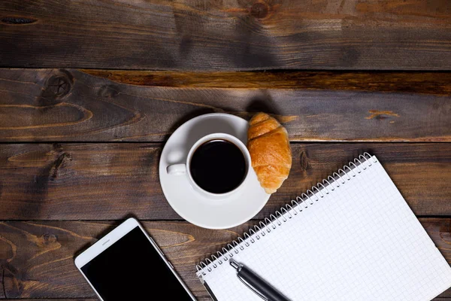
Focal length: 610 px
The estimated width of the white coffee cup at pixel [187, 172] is 63 mm.
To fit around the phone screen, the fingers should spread 72 mm.
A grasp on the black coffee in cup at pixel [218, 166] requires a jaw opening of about 56 mm.
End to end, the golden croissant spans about 78 mm.
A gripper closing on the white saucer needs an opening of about 115 mm.
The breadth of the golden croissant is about 39 mm.
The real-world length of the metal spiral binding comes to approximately 217 mm.
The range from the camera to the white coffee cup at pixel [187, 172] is 596 mm.
